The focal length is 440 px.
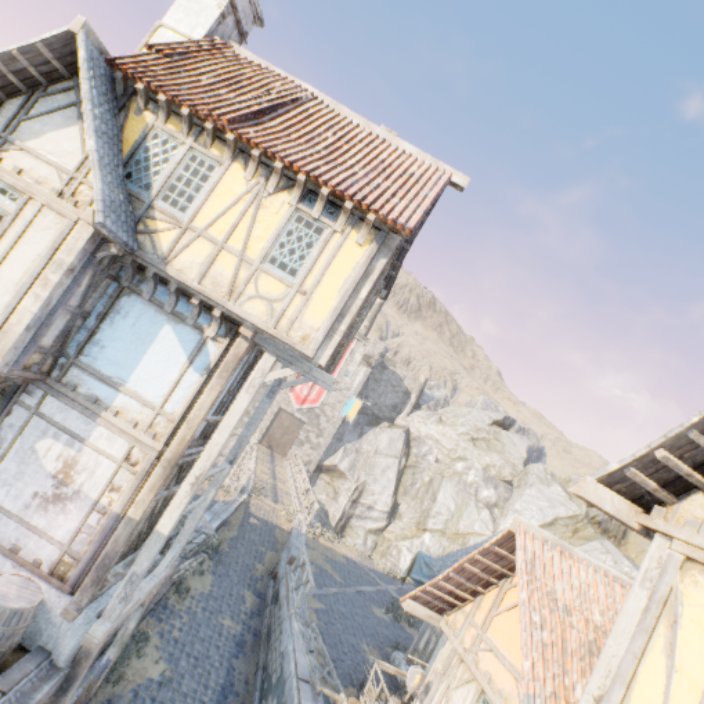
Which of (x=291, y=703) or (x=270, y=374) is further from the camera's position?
(x=291, y=703)

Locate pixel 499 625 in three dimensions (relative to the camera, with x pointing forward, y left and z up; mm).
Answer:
(8663, -2909, -5384)

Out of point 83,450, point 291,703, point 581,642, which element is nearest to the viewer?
point 581,642

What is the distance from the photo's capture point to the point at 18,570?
8.06 m

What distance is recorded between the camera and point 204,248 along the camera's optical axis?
8554 mm

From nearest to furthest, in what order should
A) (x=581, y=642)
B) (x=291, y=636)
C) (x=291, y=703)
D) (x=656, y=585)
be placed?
(x=656, y=585) → (x=581, y=642) → (x=291, y=703) → (x=291, y=636)

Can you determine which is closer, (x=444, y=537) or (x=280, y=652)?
(x=280, y=652)

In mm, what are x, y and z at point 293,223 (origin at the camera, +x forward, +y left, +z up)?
(8695, 1138, 2518)

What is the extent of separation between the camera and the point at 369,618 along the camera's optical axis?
17.6 m

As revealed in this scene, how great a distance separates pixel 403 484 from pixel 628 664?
39.8m

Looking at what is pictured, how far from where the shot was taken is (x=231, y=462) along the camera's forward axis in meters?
11.1

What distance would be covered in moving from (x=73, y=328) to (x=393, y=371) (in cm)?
4098

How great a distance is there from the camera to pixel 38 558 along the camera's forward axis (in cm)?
822

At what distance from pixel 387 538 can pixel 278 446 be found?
13.3 metres

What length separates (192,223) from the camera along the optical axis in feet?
28.3

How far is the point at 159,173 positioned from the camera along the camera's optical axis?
872 cm

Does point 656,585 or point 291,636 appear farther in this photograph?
point 291,636

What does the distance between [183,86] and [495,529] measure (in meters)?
36.1

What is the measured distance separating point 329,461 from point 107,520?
36292mm

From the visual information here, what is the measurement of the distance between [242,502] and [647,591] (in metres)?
21.1

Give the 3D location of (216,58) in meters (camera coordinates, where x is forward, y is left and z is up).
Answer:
(10.51, 3.20, 6.93)

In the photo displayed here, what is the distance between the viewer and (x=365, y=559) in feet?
83.4

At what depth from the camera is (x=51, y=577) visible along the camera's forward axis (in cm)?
816
